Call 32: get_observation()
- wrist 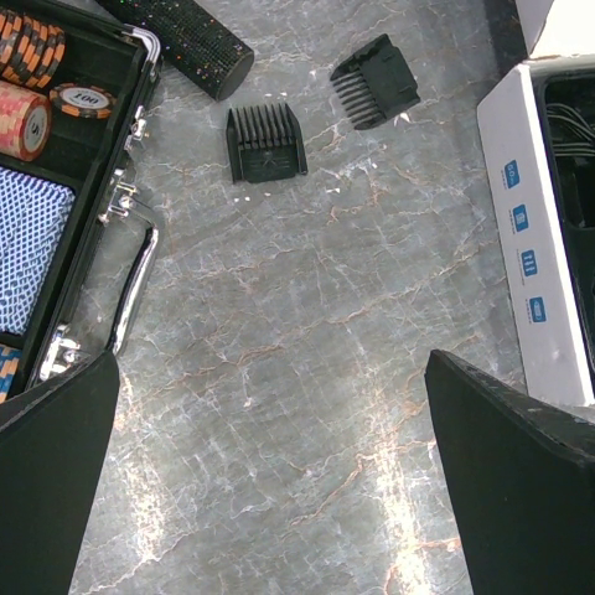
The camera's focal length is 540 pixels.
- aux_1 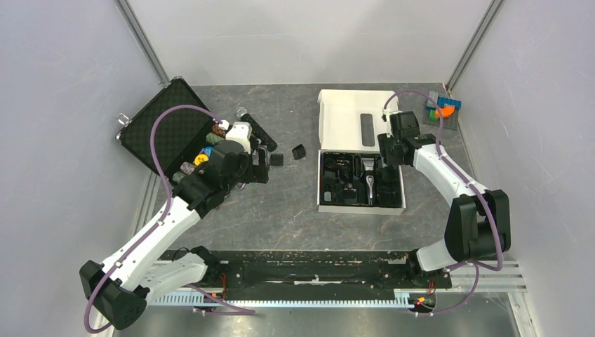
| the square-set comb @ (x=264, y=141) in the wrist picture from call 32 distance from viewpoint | 348mm |
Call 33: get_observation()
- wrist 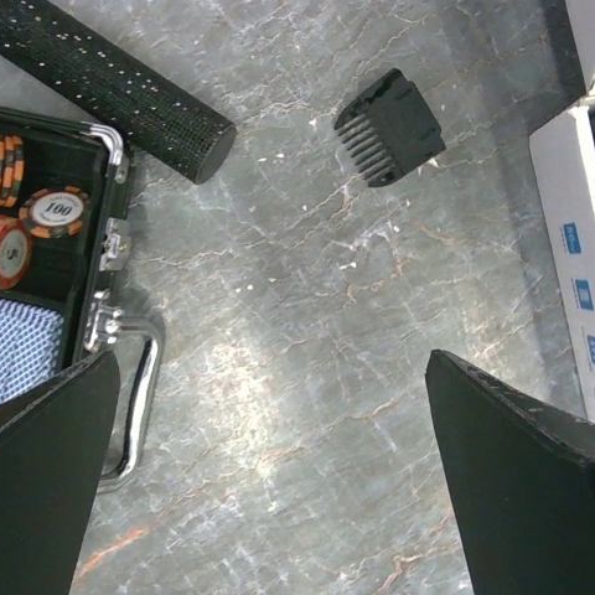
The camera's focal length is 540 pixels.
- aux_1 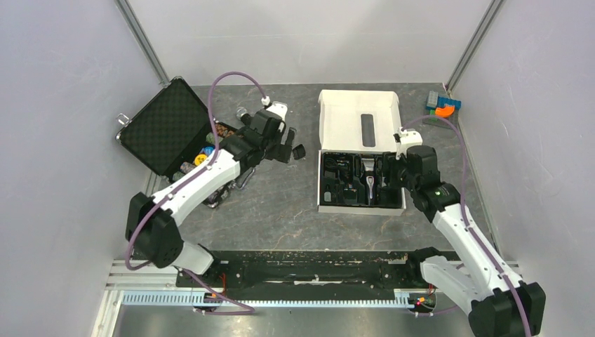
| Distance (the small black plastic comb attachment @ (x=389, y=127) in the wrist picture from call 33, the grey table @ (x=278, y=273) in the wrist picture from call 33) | 101mm |
